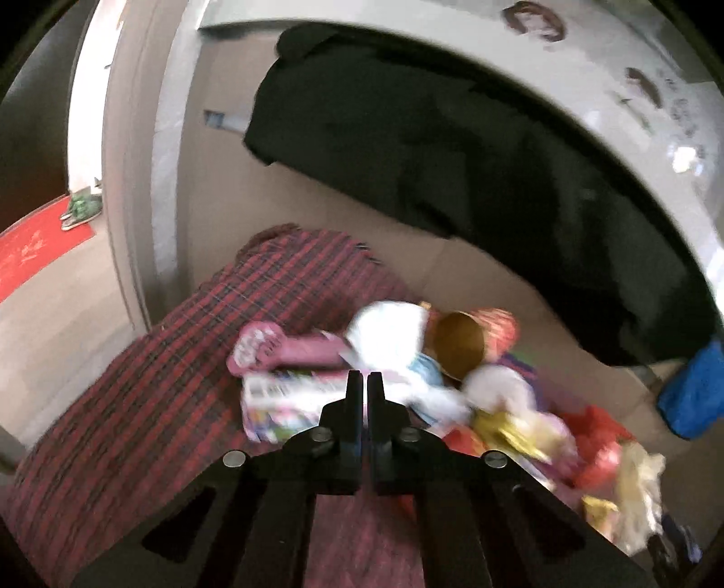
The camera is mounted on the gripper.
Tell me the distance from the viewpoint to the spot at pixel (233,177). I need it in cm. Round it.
I'd say 37 cm.
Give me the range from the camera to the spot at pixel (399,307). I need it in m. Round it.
Maybe 0.22 m.
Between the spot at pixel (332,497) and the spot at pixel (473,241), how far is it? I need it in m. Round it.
0.28 m
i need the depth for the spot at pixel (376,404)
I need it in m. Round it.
Maybe 0.10 m.
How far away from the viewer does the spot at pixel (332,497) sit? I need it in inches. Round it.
6 in or so.
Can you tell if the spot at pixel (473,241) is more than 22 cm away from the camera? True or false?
true
